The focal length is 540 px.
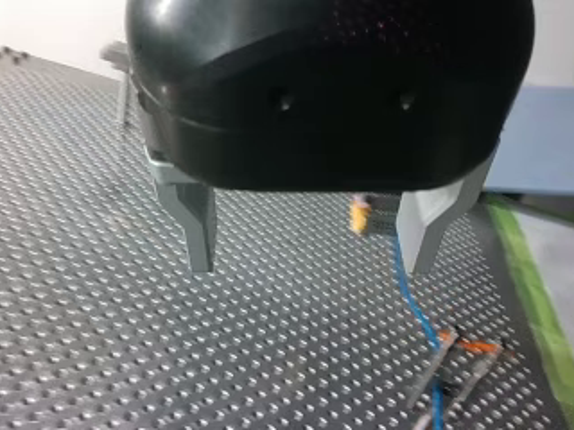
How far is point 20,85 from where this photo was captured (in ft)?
2.582

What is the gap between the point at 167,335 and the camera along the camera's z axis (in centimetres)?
45.7

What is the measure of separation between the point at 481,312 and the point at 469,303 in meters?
0.016

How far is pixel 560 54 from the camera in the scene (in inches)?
56.81

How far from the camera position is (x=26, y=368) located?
0.393 metres

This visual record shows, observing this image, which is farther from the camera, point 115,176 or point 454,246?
point 454,246

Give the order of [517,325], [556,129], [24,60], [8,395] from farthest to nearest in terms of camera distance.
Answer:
[556,129] > [24,60] > [517,325] > [8,395]

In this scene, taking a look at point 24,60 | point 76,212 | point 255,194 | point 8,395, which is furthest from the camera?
point 24,60

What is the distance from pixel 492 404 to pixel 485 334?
10.0 cm

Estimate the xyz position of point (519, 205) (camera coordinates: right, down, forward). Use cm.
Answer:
(38.1, -1.6, 91.2)

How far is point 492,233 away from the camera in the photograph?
0.792 m

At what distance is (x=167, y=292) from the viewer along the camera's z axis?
502 millimetres

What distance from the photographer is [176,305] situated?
49.1 cm

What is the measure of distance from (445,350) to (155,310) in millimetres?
275

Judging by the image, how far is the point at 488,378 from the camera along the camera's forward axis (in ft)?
1.720

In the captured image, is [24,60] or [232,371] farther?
[24,60]

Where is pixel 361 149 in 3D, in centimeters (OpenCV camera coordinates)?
(1.2, -1.0, 8.8)

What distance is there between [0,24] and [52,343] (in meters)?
1.199

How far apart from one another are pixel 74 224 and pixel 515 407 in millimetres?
459

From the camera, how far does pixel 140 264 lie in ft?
1.730

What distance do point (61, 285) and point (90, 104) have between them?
405 millimetres

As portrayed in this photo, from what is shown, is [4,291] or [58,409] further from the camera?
[4,291]

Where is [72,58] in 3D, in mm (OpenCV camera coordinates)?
(-538, -394, 1371)
